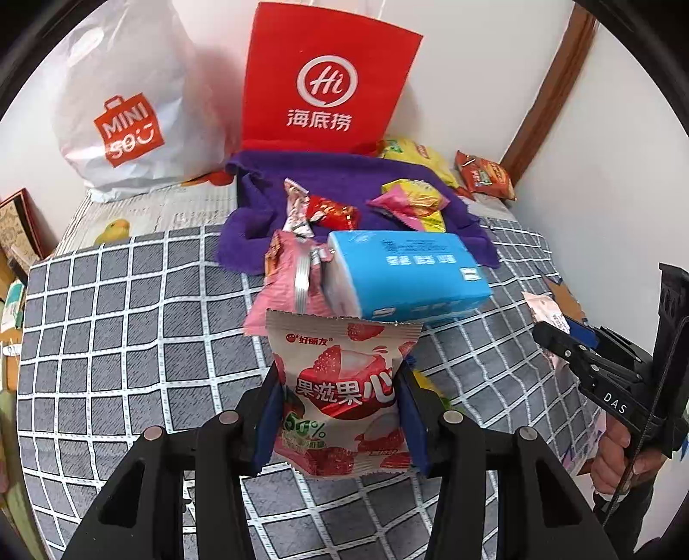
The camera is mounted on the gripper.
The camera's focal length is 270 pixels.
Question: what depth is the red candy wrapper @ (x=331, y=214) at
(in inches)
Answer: About 12 in.

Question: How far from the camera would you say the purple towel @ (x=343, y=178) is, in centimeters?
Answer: About 39 cm.

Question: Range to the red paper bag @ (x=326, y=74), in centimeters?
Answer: The red paper bag @ (x=326, y=74) sits about 27 cm away.

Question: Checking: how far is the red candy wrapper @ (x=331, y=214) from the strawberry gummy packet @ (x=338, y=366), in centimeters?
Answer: About 23 cm, straight-line.

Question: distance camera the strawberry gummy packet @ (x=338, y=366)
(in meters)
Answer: Approximately 0.10 m.

